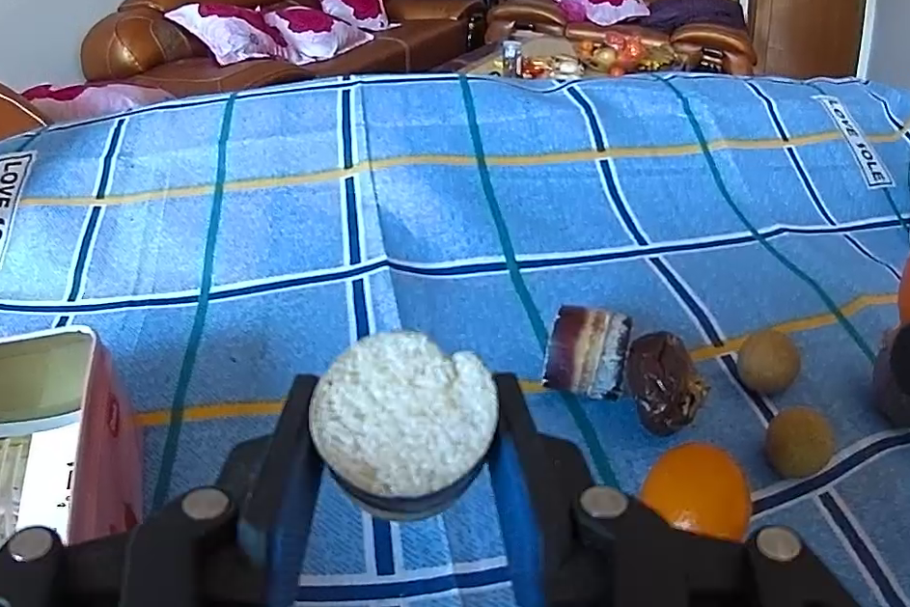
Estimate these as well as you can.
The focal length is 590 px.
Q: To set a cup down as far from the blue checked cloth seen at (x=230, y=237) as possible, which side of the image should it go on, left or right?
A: Right.
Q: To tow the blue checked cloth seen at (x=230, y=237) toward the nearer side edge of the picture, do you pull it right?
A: No.
